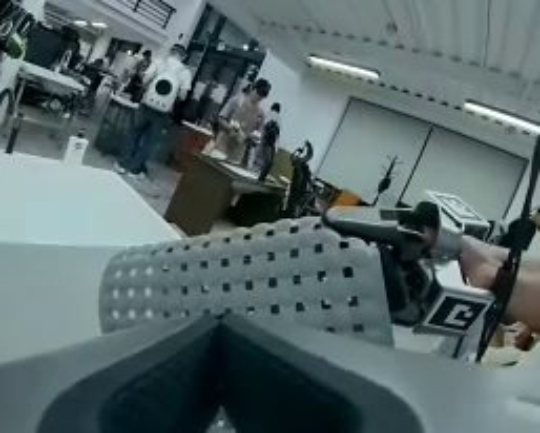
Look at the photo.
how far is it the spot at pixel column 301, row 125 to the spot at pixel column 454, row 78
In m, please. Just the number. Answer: 2.47
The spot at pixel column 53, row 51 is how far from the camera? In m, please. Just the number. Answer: 2.77
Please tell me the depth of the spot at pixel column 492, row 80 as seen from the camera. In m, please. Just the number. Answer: 3.14
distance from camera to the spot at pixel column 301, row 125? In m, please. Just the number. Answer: 5.15
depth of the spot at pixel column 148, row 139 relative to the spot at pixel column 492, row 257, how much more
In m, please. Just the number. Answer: 3.01
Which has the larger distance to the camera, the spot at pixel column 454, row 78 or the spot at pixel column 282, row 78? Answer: spot at pixel column 282, row 78
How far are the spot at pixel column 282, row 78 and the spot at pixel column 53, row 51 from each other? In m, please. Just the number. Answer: 3.60
